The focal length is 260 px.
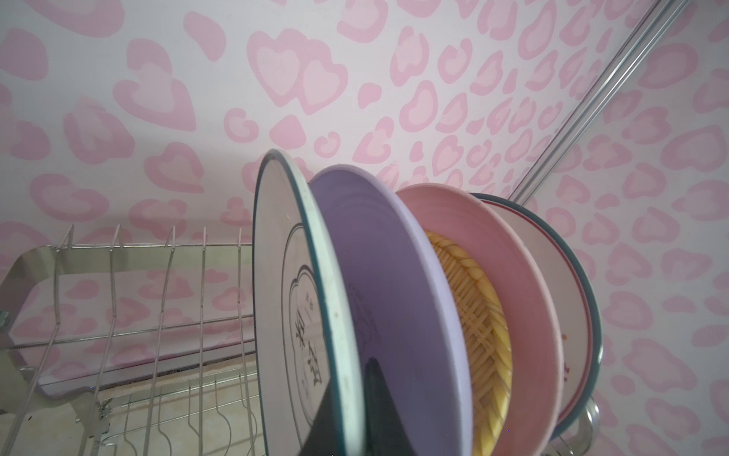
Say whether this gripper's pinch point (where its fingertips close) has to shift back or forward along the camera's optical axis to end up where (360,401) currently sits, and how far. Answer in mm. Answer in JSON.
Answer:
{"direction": "back", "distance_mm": 31}

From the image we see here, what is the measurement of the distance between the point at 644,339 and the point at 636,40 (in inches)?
20.89

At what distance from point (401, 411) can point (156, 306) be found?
0.447 metres

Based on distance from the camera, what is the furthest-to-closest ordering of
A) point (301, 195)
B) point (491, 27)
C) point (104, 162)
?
point (491, 27), point (104, 162), point (301, 195)

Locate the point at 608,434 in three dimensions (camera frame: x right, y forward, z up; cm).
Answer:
(53.2, 53.1, -40.3)

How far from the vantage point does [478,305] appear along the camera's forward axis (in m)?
0.168

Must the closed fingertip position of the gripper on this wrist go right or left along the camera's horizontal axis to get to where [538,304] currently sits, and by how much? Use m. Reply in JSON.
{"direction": "right", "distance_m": 0.098}

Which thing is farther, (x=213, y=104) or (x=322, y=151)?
(x=322, y=151)

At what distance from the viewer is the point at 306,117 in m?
0.337

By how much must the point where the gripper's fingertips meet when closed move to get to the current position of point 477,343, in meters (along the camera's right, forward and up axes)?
(0.079, 0.067, -0.017)

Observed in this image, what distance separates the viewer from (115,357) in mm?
430

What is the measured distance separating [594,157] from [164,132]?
0.779 metres

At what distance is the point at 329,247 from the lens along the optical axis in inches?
2.97

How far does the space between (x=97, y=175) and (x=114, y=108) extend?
0.075m

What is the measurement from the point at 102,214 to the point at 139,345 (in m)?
0.257

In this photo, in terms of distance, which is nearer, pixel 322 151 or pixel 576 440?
pixel 576 440

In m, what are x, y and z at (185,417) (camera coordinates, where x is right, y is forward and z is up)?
(-0.277, 0.418, -0.291)

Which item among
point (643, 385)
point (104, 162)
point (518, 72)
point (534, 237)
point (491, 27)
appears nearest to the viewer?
point (534, 237)

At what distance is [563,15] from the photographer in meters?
0.406

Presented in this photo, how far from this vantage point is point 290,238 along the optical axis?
0.480 feet

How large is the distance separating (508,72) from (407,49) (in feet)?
0.688

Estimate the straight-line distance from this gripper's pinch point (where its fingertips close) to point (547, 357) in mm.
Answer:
106

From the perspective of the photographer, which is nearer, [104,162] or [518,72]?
[104,162]

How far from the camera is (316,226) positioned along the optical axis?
3.08 inches

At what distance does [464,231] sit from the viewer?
0.597 ft

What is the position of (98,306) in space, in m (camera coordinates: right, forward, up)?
(-0.368, 0.364, -0.105)

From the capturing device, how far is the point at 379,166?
17.15 inches
